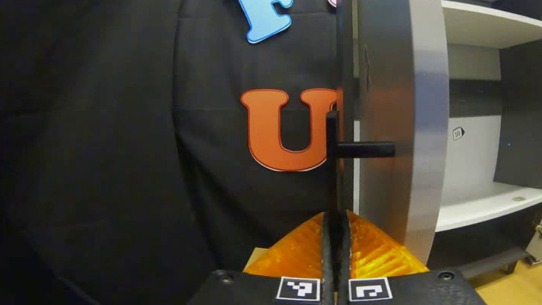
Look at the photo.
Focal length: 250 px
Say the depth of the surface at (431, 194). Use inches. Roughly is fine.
The depth is 4 in.
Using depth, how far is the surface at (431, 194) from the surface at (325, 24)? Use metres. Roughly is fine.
Straight line: 0.71 m.
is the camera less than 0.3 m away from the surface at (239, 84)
no
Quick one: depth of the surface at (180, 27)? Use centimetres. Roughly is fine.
Estimated at 71 cm.
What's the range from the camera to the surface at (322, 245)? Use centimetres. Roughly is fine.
I'd say 11 cm.
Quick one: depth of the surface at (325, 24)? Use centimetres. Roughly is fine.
I'd estimate 63 cm.
